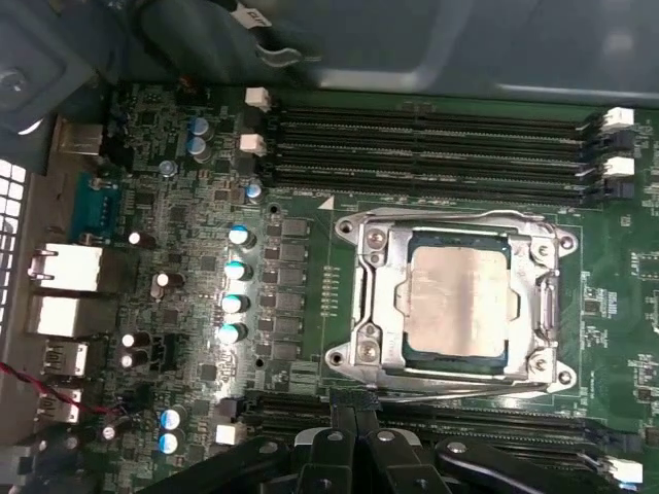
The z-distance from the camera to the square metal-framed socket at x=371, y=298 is 17.1 cm.
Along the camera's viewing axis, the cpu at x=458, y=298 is 16.6 cm out.
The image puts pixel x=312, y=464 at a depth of 9.1 cm.
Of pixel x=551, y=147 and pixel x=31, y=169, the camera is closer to pixel x=31, y=169.
